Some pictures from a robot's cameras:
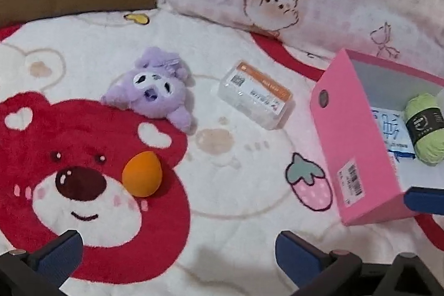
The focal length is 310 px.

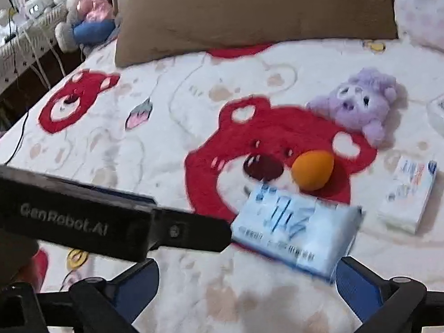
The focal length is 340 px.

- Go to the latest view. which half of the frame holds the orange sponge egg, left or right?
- right
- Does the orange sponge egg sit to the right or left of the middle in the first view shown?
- left
